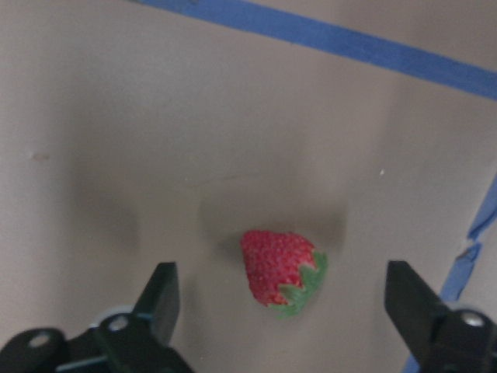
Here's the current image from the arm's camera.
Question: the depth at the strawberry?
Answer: Roughly 6 in.

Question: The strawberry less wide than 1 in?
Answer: Nope.

